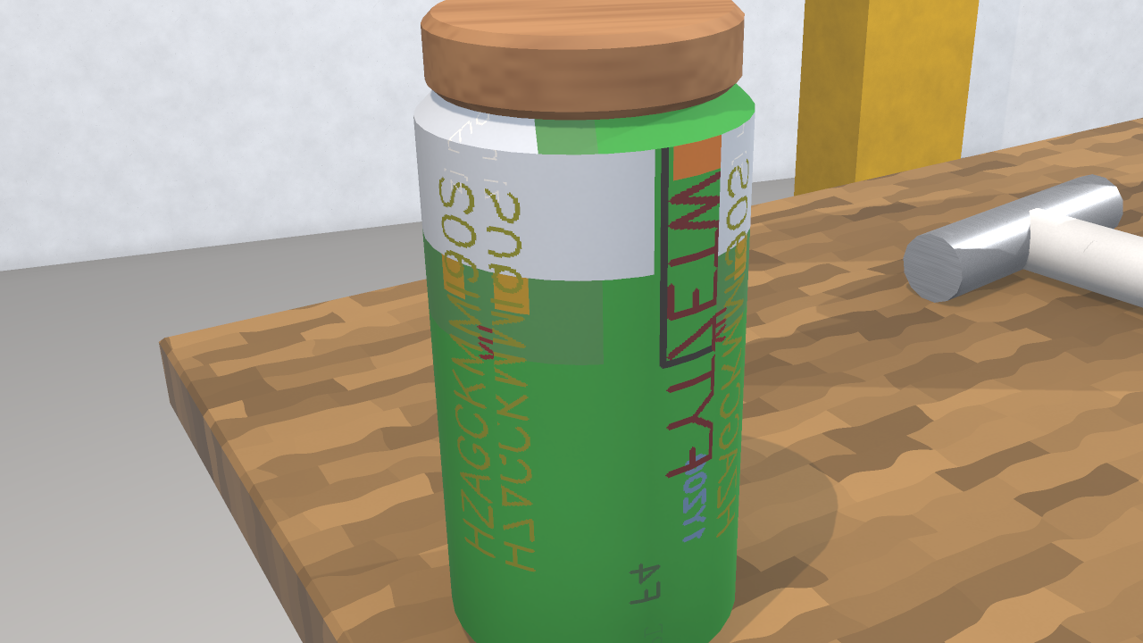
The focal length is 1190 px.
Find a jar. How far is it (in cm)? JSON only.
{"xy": [588, 311], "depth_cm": 22.4}
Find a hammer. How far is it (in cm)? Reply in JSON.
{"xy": [1034, 245], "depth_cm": 46.3}
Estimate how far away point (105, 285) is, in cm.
251.4
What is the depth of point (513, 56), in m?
0.210
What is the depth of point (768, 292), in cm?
46.8
